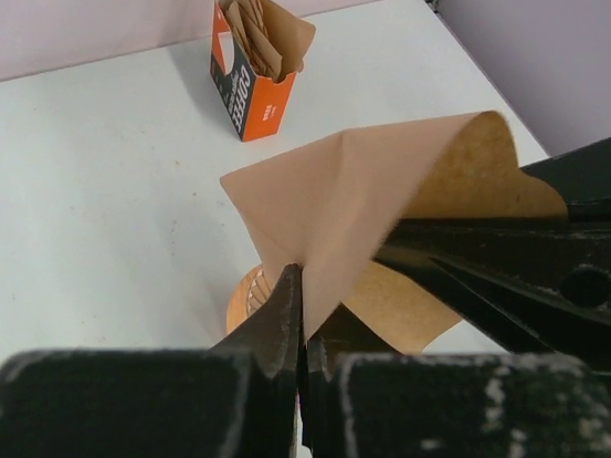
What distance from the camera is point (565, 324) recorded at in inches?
4.23

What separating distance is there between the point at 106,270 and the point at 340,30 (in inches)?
22.01

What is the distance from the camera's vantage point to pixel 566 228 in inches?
3.80

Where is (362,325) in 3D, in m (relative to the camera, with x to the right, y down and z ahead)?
(0.013, 0.021, 0.094)

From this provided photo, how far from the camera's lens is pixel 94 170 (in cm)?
54.4

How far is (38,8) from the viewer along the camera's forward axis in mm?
519

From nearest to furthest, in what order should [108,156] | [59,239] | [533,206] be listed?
[533,206]
[59,239]
[108,156]

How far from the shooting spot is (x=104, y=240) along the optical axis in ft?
1.678

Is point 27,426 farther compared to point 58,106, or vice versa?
point 58,106

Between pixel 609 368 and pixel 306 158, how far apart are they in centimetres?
9.4

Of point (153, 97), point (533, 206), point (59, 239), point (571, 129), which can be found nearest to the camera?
point (533, 206)

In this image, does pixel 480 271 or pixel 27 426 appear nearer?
pixel 27 426

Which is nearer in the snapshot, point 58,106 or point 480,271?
point 480,271

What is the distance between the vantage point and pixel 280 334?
89mm

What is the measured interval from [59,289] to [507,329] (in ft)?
1.592

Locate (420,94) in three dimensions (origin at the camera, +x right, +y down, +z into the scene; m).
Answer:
(0.198, -0.231, 0.736)

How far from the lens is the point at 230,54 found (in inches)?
21.69

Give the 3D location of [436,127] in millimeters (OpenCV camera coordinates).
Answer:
(27, -21, 89)

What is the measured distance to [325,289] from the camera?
0.104m

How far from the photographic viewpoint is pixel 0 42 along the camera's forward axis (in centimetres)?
53.2

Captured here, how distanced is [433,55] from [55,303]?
28.37 inches

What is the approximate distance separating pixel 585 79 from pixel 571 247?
78.6 cm

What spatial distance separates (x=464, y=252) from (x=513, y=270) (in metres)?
0.013
